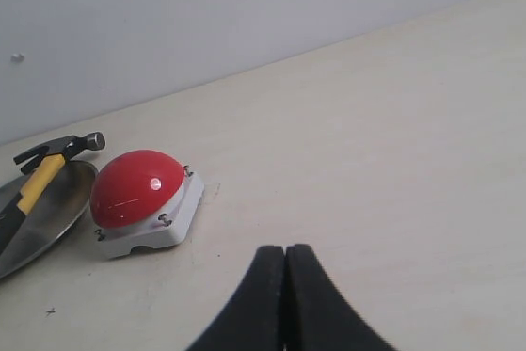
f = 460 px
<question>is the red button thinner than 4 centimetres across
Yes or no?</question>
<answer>No.</answer>
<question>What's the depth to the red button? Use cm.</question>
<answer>Roughly 42.0 centimetres.</answer>
